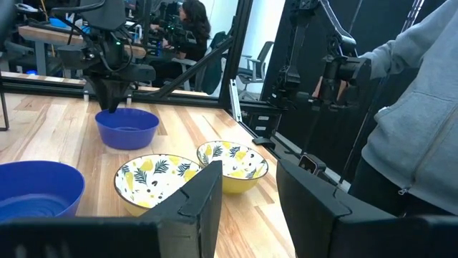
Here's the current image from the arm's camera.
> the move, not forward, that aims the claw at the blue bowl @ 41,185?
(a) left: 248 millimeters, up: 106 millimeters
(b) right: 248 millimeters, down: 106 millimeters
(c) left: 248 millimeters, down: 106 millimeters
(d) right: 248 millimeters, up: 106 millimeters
c
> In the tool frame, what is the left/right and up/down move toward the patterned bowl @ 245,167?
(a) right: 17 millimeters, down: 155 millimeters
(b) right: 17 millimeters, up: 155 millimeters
a
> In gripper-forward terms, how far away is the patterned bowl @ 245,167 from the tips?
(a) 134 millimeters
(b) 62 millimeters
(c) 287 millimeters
c
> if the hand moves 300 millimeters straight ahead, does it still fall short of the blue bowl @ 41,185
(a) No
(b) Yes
a
